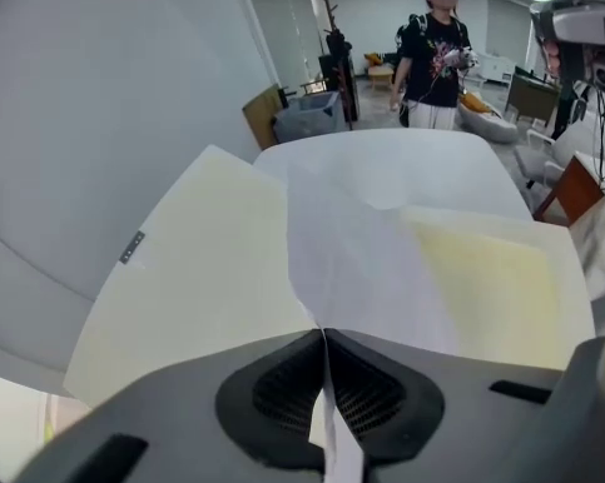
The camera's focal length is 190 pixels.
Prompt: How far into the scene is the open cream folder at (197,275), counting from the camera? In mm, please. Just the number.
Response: 169

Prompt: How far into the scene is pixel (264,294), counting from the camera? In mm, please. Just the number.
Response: 186

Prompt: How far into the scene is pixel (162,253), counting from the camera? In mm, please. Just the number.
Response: 164

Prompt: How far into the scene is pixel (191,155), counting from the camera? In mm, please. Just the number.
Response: 829

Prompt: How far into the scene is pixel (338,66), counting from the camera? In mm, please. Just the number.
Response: 1433

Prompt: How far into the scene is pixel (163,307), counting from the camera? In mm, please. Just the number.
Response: 147

